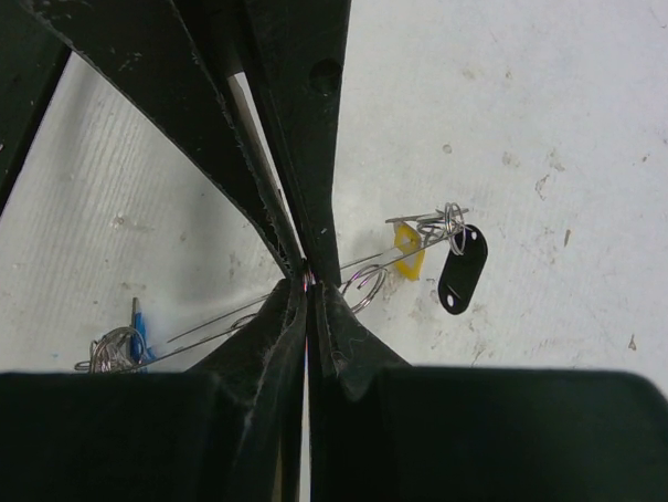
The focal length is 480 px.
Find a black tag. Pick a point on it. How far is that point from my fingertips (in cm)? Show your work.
Where the fingertips would meet: pixel (305, 294), depth ≈ 14.9 cm
Black tag: pixel (464, 267), depth ≈ 31.9 cm
Ahead = object depth - fingertip depth = 31.9 - 14.9 = 17.0 cm
Right of the fingertips ≈ 10.2 cm
Down from the fingertips ≈ 0.2 cm
Distance = sqrt(ahead^2 + right^2 + down^2) = sqrt(17.0^2 + 10.2^2 + 0.2^2) = 19.8 cm
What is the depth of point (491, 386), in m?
0.03
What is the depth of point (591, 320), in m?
0.34
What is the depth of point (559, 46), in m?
0.36
